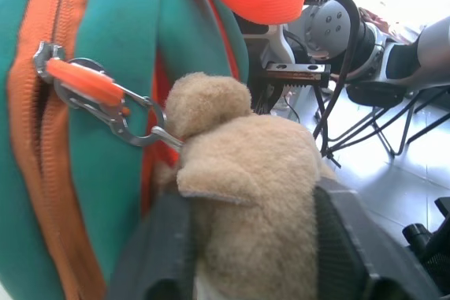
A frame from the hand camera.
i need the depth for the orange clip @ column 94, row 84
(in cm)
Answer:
About 7.8 cm.
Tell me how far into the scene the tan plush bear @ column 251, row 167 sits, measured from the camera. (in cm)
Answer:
About 8.3 cm.
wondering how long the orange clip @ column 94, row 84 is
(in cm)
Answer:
About 2.0 cm.
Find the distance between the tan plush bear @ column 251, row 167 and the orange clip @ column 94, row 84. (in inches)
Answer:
About 1.8 in.
